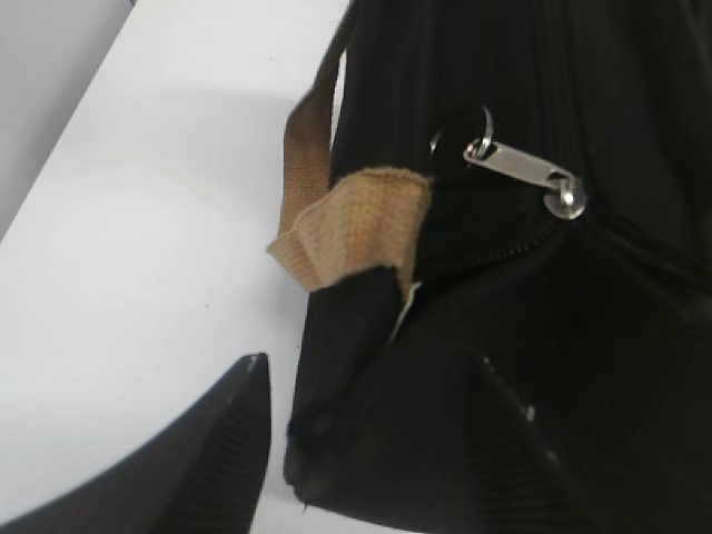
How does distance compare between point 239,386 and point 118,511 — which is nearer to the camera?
point 118,511

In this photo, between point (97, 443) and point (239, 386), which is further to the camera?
point (97, 443)

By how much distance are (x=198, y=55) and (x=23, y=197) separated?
0.415 feet

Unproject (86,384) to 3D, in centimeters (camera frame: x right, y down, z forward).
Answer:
(-12.6, 6.1, 25.5)

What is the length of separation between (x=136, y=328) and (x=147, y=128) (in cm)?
11.7

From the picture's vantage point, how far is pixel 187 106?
31.5 cm

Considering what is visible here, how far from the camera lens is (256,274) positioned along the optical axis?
0.27m

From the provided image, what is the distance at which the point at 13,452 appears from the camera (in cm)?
24.5

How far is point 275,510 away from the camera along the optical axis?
230 millimetres

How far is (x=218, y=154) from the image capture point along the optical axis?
0.30 m

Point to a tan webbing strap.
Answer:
[356,217]

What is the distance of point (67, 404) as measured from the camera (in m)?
0.25

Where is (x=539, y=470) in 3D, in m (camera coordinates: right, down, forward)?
(0.025, 0.030, 0.077)

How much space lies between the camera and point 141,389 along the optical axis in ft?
0.83

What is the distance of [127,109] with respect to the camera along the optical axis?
317 millimetres

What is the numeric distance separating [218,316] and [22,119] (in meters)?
0.17

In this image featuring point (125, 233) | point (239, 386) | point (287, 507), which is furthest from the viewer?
point (125, 233)

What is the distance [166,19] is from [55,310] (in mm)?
191
